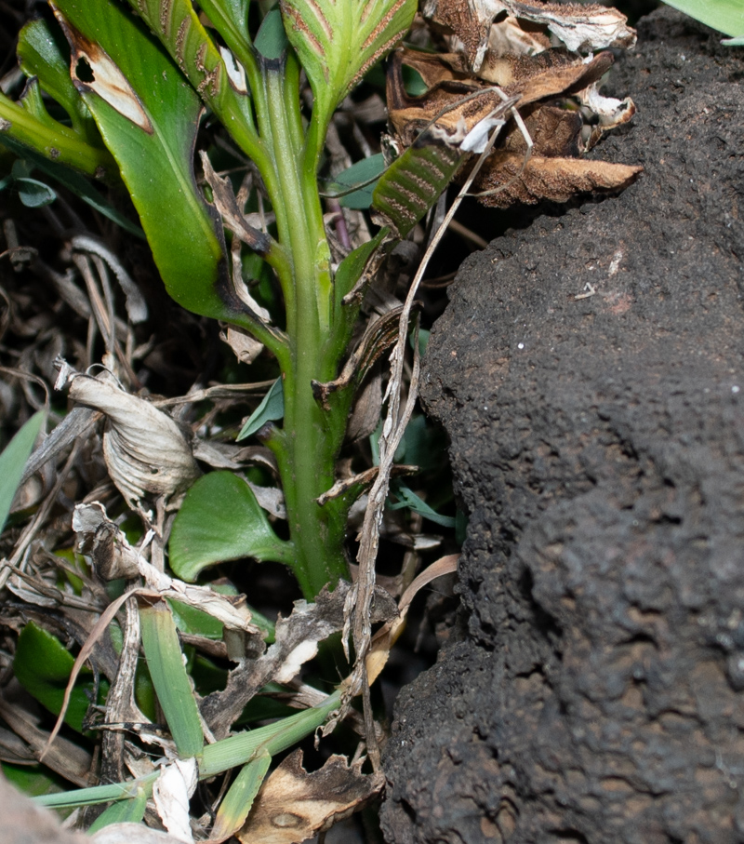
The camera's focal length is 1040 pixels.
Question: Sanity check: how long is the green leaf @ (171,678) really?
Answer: That's around 3.2 centimeters.

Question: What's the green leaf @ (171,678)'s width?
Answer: About 0.7 centimeters.

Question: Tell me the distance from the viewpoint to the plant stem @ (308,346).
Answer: Close to 23.1 centimeters.

